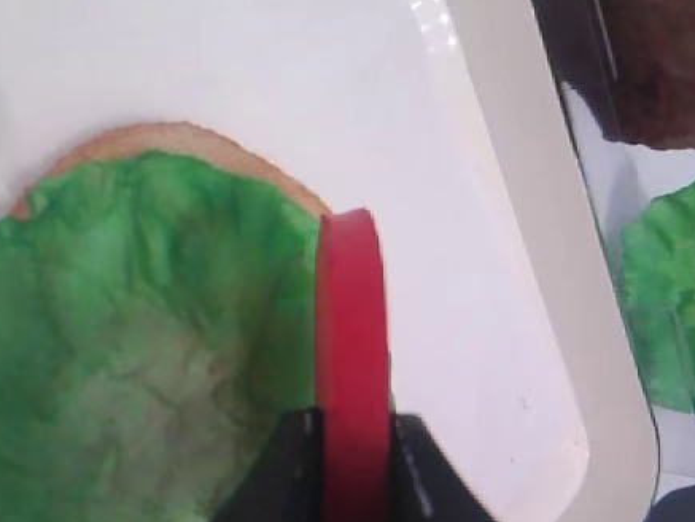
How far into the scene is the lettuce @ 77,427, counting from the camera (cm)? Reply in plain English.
The distance from the camera to the lettuce @ 77,427 is 15.2cm.
